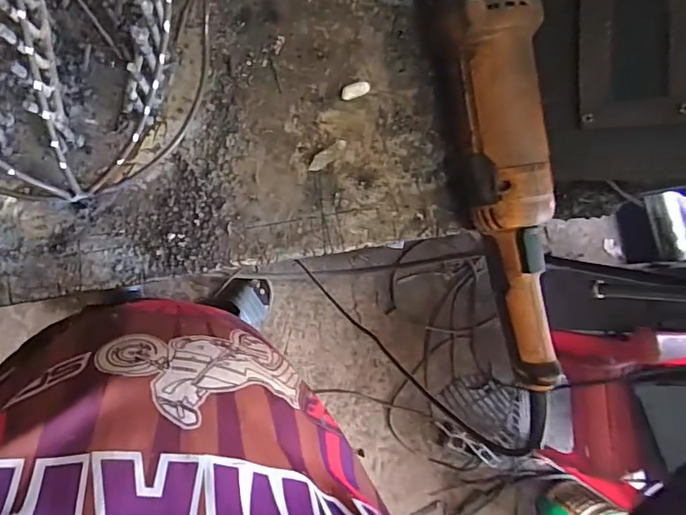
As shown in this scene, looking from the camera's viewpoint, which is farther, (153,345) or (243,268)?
(243,268)

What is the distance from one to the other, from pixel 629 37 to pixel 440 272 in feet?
3.241

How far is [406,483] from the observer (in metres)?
1.422

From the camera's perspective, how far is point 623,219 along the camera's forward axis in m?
1.722

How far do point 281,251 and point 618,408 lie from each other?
1.181 m

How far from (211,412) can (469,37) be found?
1.066 ft

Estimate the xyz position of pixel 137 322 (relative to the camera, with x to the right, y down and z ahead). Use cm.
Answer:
(-13.5, 4.2, 32.0)

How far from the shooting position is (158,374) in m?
0.277

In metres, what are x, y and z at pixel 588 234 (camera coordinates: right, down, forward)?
(0.658, -0.072, 1.525)

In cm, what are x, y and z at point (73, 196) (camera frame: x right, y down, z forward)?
(-20.2, -4.5, 35.4)

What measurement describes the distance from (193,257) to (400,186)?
0.611 feet

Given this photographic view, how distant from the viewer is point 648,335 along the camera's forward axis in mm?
1283

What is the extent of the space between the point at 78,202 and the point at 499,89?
332 millimetres

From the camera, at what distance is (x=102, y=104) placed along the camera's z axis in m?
0.371

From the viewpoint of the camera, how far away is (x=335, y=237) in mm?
433

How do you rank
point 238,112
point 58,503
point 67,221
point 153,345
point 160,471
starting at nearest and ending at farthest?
point 58,503 → point 160,471 → point 153,345 → point 67,221 → point 238,112

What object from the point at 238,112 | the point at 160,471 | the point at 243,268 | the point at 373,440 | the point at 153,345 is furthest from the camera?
the point at 373,440

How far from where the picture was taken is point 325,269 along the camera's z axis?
1.335m

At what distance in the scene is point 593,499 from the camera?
56.33 inches

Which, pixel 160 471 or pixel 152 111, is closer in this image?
pixel 160 471

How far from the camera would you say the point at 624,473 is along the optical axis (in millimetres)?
1373

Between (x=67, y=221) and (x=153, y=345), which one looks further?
(x=67, y=221)

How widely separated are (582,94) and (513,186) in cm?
10.8
